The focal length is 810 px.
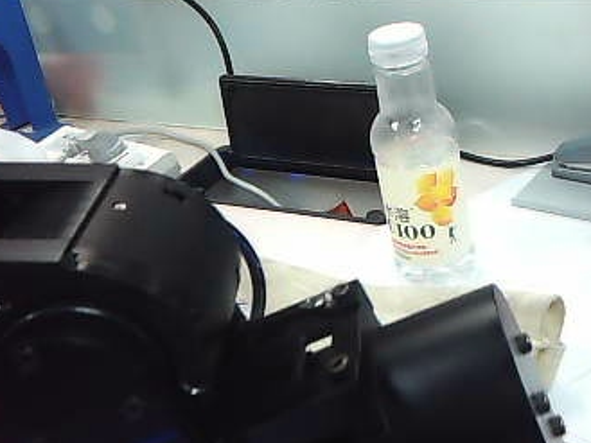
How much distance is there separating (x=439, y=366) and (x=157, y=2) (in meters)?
0.812

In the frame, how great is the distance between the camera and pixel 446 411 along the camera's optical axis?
0.189m

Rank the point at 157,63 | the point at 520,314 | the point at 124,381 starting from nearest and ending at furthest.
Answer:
the point at 124,381, the point at 520,314, the point at 157,63

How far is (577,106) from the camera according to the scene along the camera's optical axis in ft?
2.385

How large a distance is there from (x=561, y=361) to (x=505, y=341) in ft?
1.226

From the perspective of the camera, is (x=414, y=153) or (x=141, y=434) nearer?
(x=141, y=434)

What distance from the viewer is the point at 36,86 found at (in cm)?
106.1

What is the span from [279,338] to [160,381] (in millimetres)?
43

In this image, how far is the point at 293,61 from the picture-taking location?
0.873 m

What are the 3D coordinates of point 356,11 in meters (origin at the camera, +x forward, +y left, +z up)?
(0.800, -0.059, 0.208)

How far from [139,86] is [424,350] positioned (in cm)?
88.1

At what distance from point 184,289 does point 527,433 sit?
0.084 m

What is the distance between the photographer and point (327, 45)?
0.838 meters

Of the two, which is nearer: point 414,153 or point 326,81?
point 414,153

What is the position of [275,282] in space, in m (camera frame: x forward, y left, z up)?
(0.673, 0.015, -0.049)

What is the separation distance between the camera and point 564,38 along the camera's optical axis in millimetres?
703

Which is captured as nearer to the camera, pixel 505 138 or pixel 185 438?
pixel 185 438

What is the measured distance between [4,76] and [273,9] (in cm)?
37.6

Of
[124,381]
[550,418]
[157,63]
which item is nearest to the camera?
[124,381]

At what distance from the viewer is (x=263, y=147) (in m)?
0.901

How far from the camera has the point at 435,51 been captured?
2.603 feet

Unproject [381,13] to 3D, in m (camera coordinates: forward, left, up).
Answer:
(0.792, -0.084, 0.205)

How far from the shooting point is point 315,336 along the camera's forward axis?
209mm
